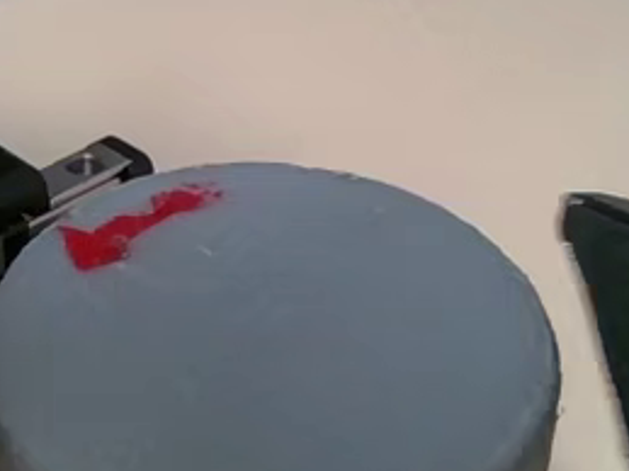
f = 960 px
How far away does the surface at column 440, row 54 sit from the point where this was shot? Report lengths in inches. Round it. Around 18in.
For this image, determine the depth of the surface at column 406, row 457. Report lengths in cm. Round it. Around 8cm.
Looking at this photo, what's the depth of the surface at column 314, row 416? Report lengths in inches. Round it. Around 3in.
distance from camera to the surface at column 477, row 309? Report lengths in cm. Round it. Around 9cm.
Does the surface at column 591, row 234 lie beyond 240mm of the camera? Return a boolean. False
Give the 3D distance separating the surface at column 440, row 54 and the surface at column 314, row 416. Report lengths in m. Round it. Around 0.39m.
